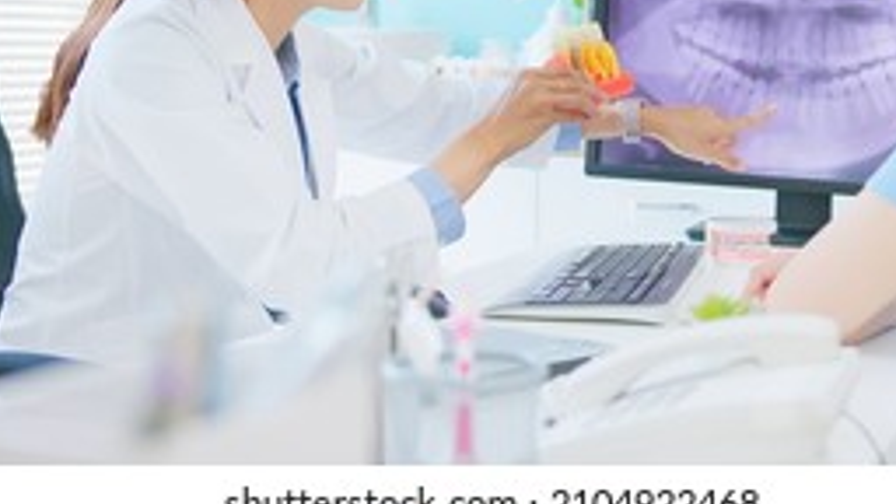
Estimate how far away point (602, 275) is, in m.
1.764
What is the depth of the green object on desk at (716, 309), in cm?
130.0
